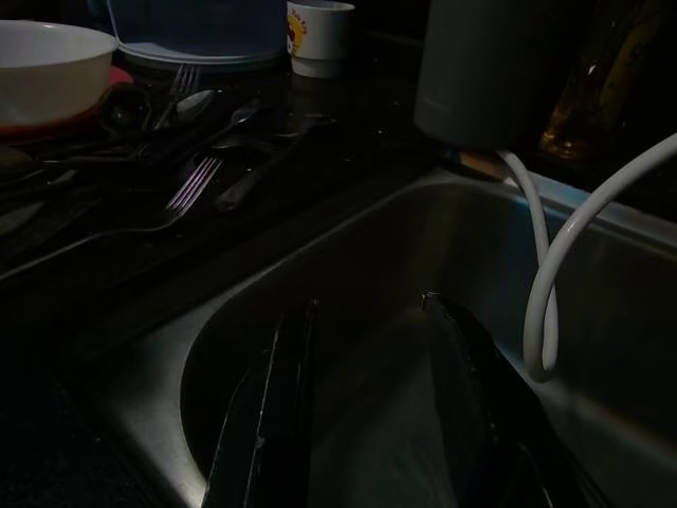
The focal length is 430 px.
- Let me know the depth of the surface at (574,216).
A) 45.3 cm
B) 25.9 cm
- B
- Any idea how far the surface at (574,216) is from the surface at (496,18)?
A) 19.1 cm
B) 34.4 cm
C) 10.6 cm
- A
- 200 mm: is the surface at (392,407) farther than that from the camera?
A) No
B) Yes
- B
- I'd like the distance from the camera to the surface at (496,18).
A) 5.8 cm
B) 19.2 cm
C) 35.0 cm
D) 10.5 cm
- C
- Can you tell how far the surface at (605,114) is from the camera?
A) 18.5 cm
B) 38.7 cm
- B
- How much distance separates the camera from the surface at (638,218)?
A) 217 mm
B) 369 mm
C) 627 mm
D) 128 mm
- B
